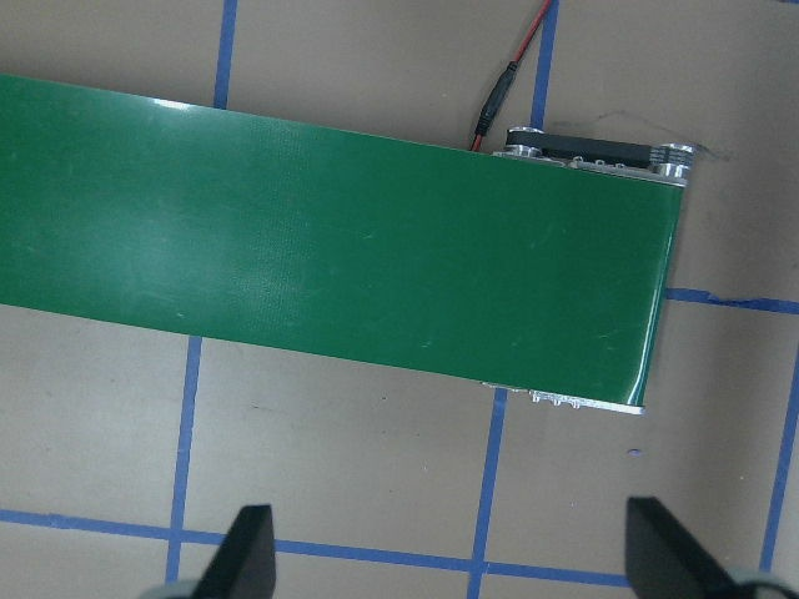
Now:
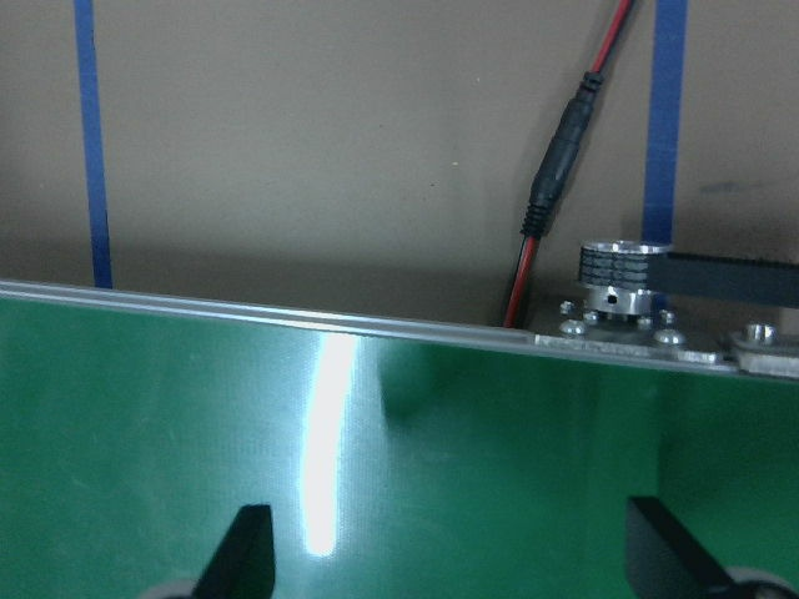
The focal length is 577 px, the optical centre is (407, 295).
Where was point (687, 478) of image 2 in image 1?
[549, 214]
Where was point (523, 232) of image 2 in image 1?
[476, 130]
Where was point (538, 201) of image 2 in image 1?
[484, 116]
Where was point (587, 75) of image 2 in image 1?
[511, 62]
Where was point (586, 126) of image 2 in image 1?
[508, 85]
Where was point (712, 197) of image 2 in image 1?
[557, 127]
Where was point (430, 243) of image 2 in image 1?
[426, 133]
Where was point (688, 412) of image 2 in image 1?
[551, 185]
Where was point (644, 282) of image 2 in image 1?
[535, 144]
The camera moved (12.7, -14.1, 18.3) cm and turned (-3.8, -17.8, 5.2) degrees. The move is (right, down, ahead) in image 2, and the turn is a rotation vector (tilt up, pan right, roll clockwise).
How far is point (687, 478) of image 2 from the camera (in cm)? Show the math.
Same point in image 1: (549, 214)
Lens distortion: small
Without the rotation = (549, 214) rotated by (3.8, 17.8, -5.2) degrees = (754, 137)
Disparity in y = 137 − 478 = -341 px
Pixels from centre = 137 − 295 = -158 px
Depth = (focal length × move down − pixels from centre × move ahead) ÷ disparity = (577 × (-14.1) − (-158) × 18.3) ÷ (-341) = (-8135.7 − (-2891.4)) ÷ (-341) = -5244.3 ÷ (-341) = 15.4 cm
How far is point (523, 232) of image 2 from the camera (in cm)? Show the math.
Same point in image 1: (476, 130)
Lens distortion: small
Without the rotation = (476, 130) rotated by (3.8, 17.8, -5.2) degrees = (656, 56)
Disparity in y = 56 − 232 = -176 px
Pixels from centre = 56 − 295 = -239 px
Depth = (focal length × move down − pixels from centre × move ahead) ÷ disparity = (577 × (-14.1) − (-239) × 18.3) ÷ (-176) = (-8135.7 − (-4373.7)) ÷ (-176) = -3762 ÷ (-176) = 21.4 cm
